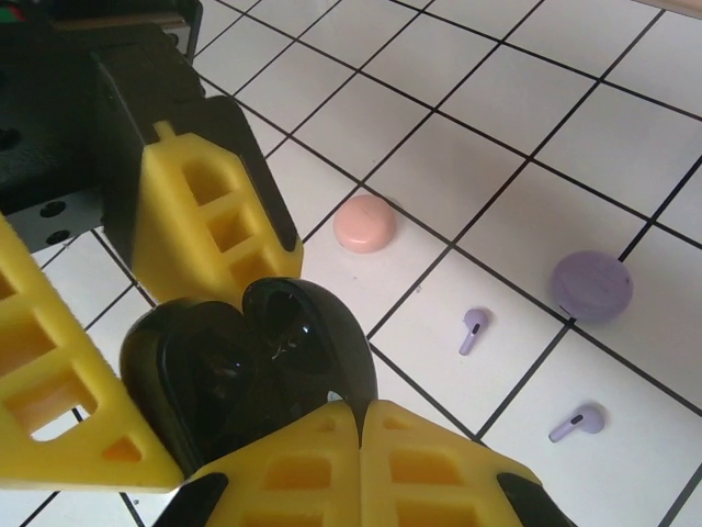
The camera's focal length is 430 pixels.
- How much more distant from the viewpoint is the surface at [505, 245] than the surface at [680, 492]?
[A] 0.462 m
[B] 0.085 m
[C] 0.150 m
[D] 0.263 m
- B
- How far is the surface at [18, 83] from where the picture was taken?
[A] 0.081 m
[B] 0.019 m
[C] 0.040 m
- A
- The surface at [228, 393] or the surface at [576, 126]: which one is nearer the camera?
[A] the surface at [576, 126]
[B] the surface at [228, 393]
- B
